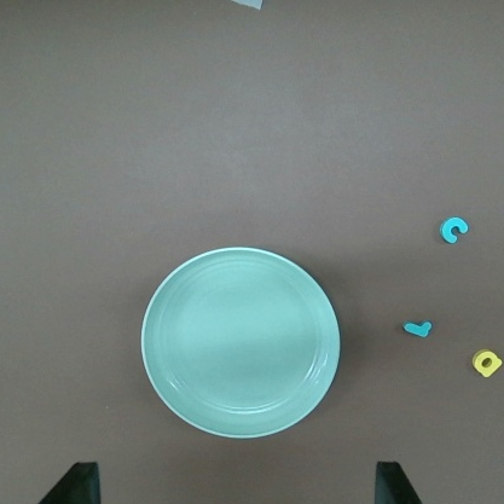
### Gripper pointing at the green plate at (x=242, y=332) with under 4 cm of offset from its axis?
Yes.

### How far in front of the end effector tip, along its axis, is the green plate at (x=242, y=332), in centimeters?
~32.3 cm.

